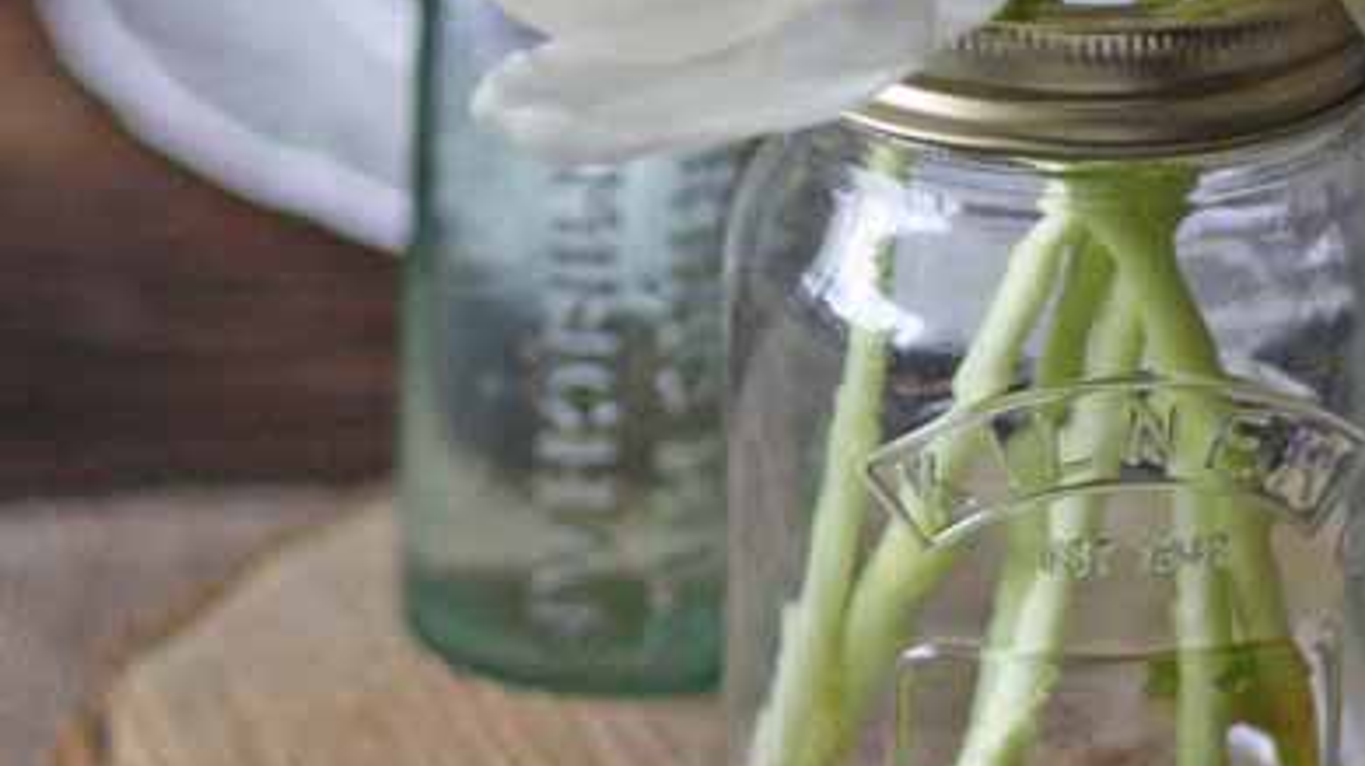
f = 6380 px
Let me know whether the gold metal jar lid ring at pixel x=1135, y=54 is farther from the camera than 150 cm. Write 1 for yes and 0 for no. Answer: 0
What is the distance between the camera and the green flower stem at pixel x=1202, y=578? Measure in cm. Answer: 84.5 cm.
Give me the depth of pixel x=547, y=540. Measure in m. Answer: 0.968 m.
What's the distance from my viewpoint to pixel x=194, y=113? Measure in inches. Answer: 49.6 in.
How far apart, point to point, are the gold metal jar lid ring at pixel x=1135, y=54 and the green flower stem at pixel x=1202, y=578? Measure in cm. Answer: 8.4 cm.
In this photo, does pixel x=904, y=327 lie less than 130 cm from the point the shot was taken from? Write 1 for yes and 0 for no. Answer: 1
